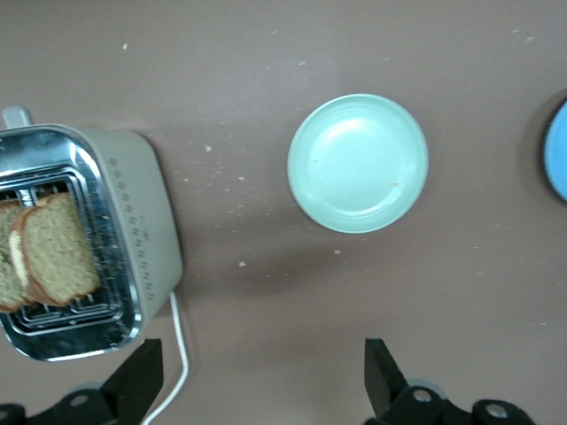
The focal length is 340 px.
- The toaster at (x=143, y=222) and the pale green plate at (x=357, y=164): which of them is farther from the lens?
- It would be the pale green plate.
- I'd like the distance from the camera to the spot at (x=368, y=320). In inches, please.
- It's about 22.4 inches away.
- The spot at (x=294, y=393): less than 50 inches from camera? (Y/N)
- Y.
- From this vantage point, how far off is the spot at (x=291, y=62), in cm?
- The depth is 48.2 centimeters.
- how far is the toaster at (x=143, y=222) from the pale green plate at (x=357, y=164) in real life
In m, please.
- Roughly 0.306 meters.
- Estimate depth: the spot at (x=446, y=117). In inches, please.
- Its depth is about 19.8 inches.
